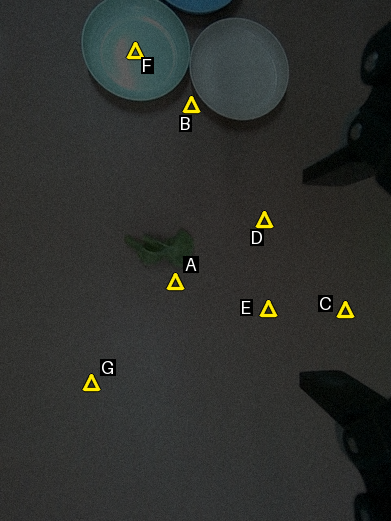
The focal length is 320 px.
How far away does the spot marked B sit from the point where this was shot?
621 mm
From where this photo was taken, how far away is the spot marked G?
597 mm
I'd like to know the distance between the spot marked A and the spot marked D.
219 mm
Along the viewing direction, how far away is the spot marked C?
663 mm
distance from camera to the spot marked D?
640 mm
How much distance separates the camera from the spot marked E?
642 mm
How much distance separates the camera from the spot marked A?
618 mm
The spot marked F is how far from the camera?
598 mm
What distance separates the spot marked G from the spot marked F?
640 mm
